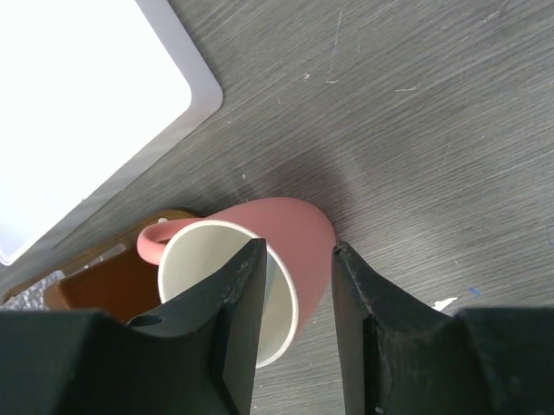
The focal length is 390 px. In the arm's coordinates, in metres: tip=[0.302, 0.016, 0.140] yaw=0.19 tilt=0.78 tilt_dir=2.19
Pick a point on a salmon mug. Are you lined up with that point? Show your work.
Salmon mug: pixel (283, 220)
Going straight down, the gripper lands at: (370, 198)
Gap right in the picture ≈ -0.034 m
Gap up in the picture ≈ -0.005 m
Picture right, in the arm's axes = (cos(yaw), sin(yaw)) = (cos(0.19), sin(0.19)) = (0.982, 0.189)
Picture up, in the arm's axes = (-sin(yaw), cos(yaw)) = (-0.189, 0.982)
Move = gap right · picture right + gap up · picture up = -0.034 · (0.982, 0.189) + (-0.005) · (-0.189, 0.982) = (-0.032, -0.011) m
Goal = tip + move = (0.302, 0.016) + (-0.032, -0.011) = (0.270, 0.005) m
Length of the move = √((-0.032)² + (-0.011)²) = 0.034 m
Lined up (within 0.02 m)? 0.034 ≥ 0.02, so no
